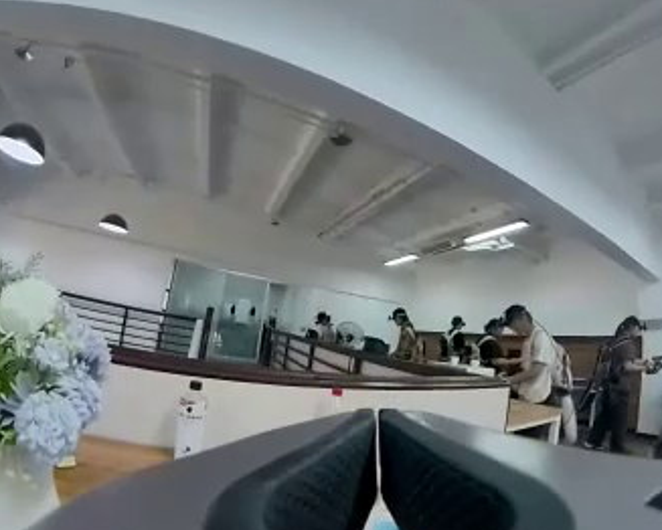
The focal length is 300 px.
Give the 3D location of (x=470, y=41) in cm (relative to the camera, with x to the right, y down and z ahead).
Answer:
(86.4, -145.8, 157.6)

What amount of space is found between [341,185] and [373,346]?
9.515 feet

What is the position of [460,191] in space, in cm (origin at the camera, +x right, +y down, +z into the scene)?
(186.7, -108.8, 411.1)

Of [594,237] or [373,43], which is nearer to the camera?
[373,43]

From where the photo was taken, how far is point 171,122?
3.867 m

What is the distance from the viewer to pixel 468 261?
18.184ft

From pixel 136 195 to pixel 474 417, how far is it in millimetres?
6491

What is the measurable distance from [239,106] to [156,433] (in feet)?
12.267

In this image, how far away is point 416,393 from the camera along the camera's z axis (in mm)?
1008

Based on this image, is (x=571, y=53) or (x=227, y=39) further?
(x=571, y=53)

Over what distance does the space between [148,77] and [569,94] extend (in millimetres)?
4439

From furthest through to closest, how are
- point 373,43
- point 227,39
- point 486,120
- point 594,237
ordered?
point 594,237 > point 486,120 > point 373,43 > point 227,39

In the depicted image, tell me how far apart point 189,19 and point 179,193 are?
17.709 feet

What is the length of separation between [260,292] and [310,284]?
1.088m

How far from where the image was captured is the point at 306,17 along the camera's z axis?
1146mm

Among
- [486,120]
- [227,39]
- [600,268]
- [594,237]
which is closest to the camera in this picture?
[227,39]

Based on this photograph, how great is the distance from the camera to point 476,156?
1.409 metres

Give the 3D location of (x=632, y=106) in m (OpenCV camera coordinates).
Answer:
(2.775, -1.524, 1.856)

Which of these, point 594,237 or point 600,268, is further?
point 600,268

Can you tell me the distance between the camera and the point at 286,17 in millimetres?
1107

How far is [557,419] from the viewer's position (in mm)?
1602

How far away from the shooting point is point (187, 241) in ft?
18.614

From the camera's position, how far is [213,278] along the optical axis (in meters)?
6.137
